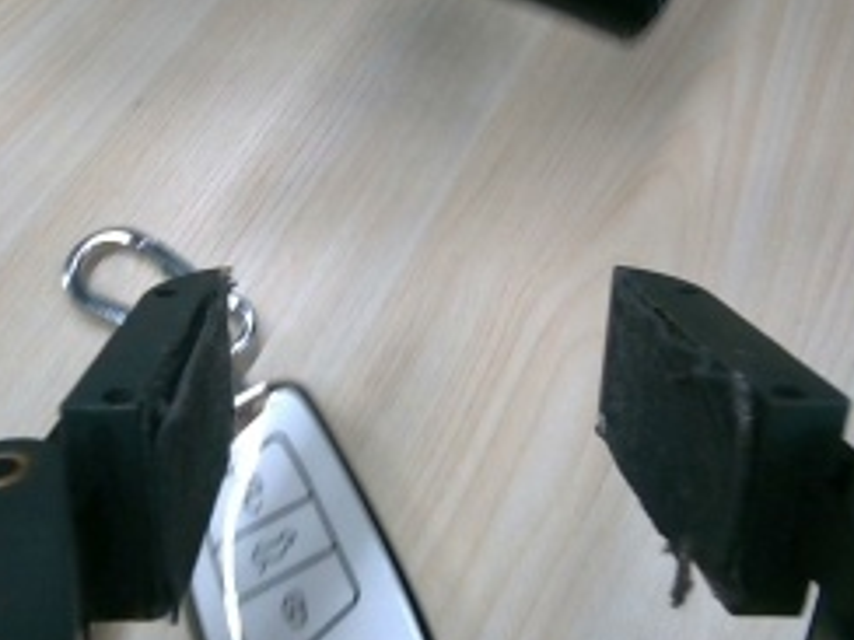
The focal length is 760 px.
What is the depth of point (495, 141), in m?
0.198
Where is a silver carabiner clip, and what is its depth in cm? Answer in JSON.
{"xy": [110, 243], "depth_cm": 17.7}
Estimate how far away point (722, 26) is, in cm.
22.0
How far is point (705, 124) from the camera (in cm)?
20.5
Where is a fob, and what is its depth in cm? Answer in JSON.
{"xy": [302, 596], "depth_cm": 13.7}
